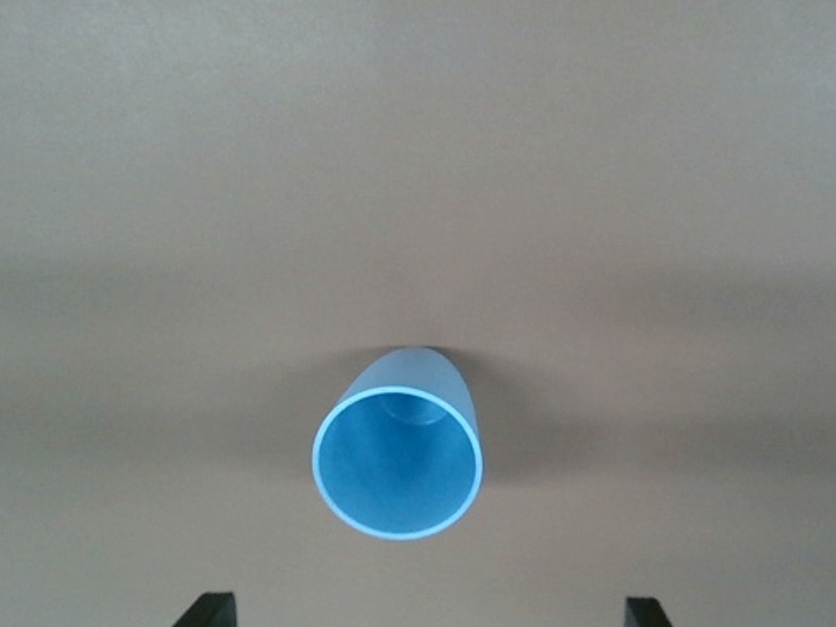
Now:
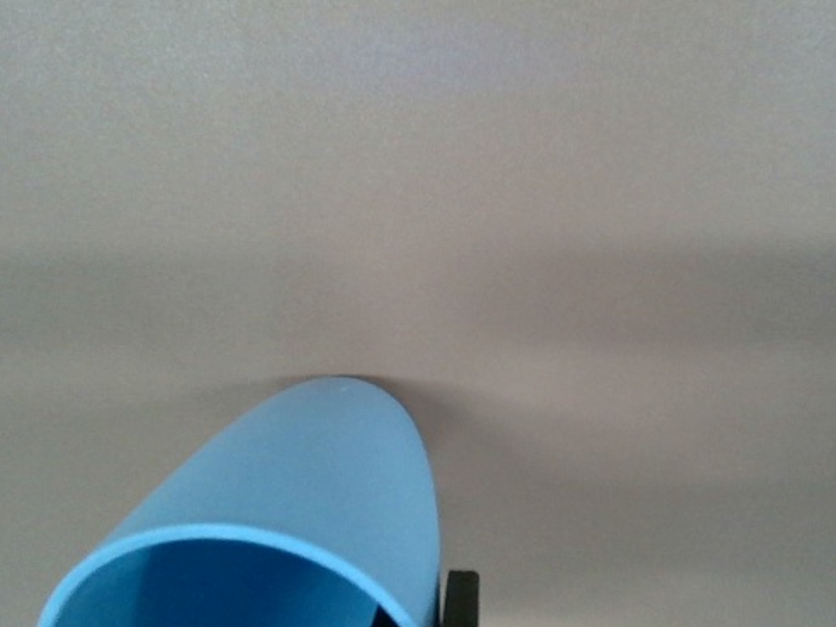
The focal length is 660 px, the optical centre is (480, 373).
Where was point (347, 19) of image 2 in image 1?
[430, 177]
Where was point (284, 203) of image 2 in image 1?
[392, 267]
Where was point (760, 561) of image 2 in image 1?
[649, 468]
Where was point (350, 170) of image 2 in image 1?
[428, 251]
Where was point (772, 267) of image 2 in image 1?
[648, 305]
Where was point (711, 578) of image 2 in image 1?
[621, 478]
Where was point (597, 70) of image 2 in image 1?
[556, 205]
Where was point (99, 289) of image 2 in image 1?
[286, 310]
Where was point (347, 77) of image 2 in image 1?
[429, 205]
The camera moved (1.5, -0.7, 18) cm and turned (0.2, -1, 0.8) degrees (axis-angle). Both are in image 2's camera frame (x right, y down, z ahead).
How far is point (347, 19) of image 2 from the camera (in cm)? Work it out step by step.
Same point in image 1: (430, 177)
Lens distortion: small
Corrected for the turn = (430, 177) rotated by (-0.2, 1, -0.8) degrees = (439, 180)
Shift in y = 180 - 19 = 161 px
Pixels from centre = 180 - 373 = -193 px
Depth = (focal length · move down - pixels from centre · move ahead) / shift = (660 · (-0.7) - (-193) · 18) / 161 = (-462 - (-3474)) / 161 = 3012 / 161 = 18.7 cm
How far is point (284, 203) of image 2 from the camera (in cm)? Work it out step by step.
Same point in image 1: (392, 267)
Lens distortion: small
Corrected for the turn = (392, 267) rotated by (-0.2, 1, -0.8) degrees = (402, 271)
Shift in x = 402 - 284 = 118 px
Pixels from centre = 402 - 480 = -78 px
Depth = (focal length · move right - pixels from centre · move ahead) / shift = (660 · 1.5 - (-78) · 18) / 118 = (990 - (-1404)) / 118 = 2394 / 118 = 20.3 cm
